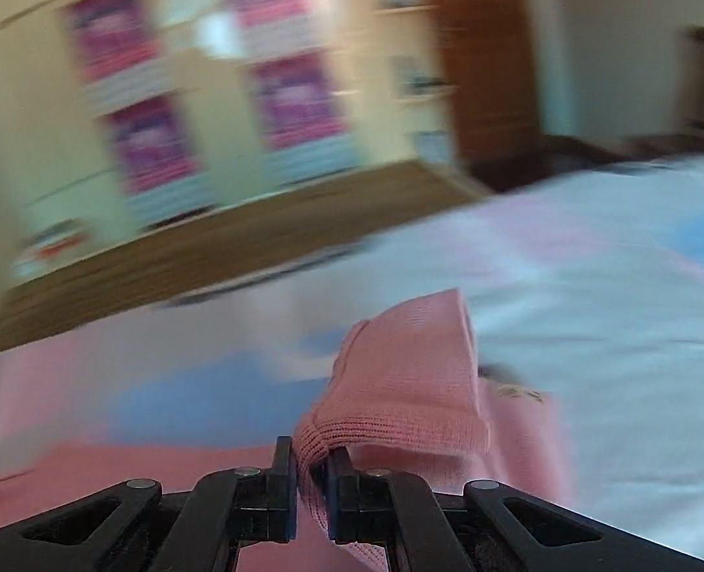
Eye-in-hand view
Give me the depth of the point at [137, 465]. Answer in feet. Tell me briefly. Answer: Roughly 1.0 ft from the viewpoint.
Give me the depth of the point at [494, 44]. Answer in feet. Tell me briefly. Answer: Roughly 9.2 ft from the viewpoint.
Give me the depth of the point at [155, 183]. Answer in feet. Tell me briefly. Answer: Roughly 7.5 ft from the viewpoint.
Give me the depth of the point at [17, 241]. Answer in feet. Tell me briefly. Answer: Roughly 6.6 ft from the viewpoint.
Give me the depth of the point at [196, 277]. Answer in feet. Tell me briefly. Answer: Roughly 4.8 ft from the viewpoint.
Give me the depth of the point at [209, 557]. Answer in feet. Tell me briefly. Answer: Roughly 0.2 ft from the viewpoint.
